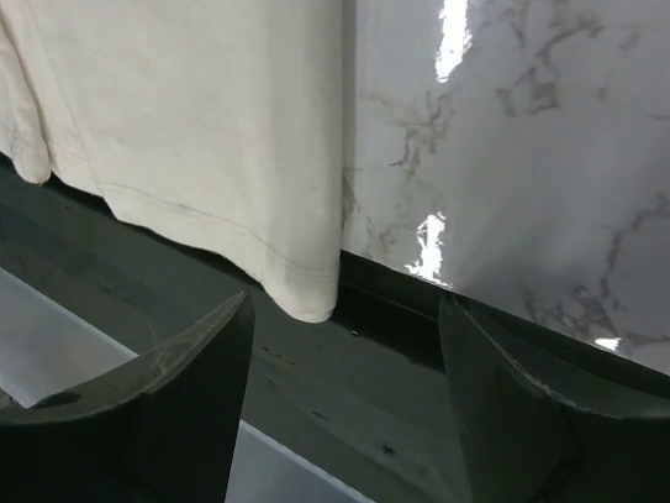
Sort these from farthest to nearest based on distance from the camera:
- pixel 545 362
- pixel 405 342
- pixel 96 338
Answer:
1. pixel 96 338
2. pixel 405 342
3. pixel 545 362

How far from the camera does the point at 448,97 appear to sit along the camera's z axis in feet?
0.338

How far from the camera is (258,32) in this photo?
0.397ft

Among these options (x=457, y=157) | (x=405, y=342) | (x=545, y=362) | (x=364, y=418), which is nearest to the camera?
(x=545, y=362)

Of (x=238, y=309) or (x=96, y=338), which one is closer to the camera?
(x=238, y=309)

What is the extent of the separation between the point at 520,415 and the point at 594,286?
0.155ft

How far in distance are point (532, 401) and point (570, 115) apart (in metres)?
0.055

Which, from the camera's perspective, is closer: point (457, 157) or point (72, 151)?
point (457, 157)

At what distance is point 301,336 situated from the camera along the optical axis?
19.2 centimetres

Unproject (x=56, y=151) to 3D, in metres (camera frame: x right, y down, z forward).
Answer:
(-0.125, -0.045, 0.218)

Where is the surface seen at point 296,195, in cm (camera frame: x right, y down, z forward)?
(-1.1, -1.7, 14.3)

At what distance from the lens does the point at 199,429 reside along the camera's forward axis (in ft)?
0.318

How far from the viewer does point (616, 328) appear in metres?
0.113

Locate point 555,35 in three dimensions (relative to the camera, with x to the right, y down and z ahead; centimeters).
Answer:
(4.0, -3.9, 8.4)

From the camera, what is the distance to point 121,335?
1.012 ft

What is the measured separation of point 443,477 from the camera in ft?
0.617

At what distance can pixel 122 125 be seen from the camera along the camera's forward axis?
0.580 ft

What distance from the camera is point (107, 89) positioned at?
0.171 meters

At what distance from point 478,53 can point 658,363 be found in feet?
0.276

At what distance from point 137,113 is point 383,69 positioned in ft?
0.330

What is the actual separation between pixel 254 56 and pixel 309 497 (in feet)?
0.844

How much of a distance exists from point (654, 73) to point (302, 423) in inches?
7.98

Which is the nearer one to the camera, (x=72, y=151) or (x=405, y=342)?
(x=405, y=342)
